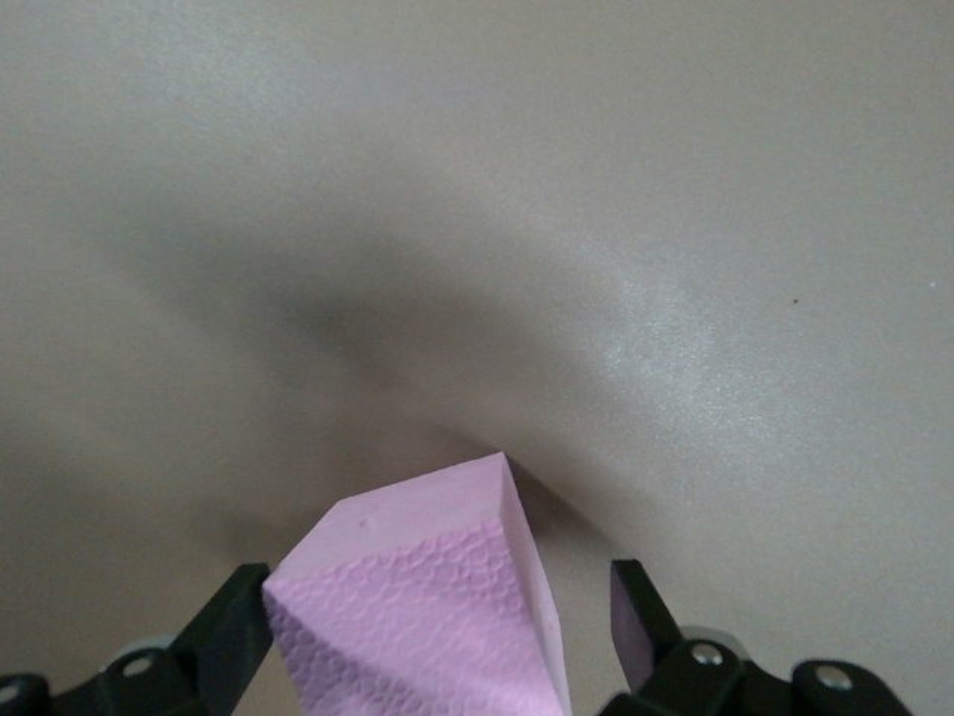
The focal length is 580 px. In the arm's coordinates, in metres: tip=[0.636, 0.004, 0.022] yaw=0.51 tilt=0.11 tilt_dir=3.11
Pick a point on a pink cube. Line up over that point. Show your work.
Pink cube: at (425, 604)
Spot straight below the gripper: (442, 570)
Gap right in the picture ≈ 0.001 m
Gap up in the picture ≈ 0.008 m, after correcting for the viewing angle (in raw pixels, the point is below the landing spot)
Picture right, in the arm's axes = (cos(yaw), sin(yaw)) = (cos(0.51), sin(0.51)) = (0.873, 0.488)
Picture up, in the arm's axes = (-sin(yaw), cos(yaw)) = (-0.488, 0.873)
Move = gap right * picture right + gap up * picture up = 0.001 * (0.873, 0.488) + 0.008 * (-0.488, 0.873) = (-0.003, 0.007) m
New position = tip + move = (0.636, 0.004) + (-0.003, 0.007) = (0.633, 0.011) m
Length of the move = sqrt((-0.003)^2 + 0.007^2) = 0.008 m
Lined up already (within 0.02 m)? 0.008 < 0.02, so yes
